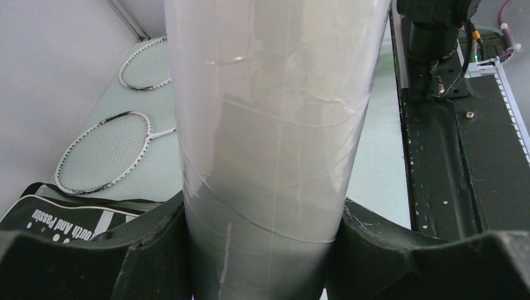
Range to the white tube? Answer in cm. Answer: 5.5 cm.
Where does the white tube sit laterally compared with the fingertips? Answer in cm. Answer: 0.4 cm to the right.
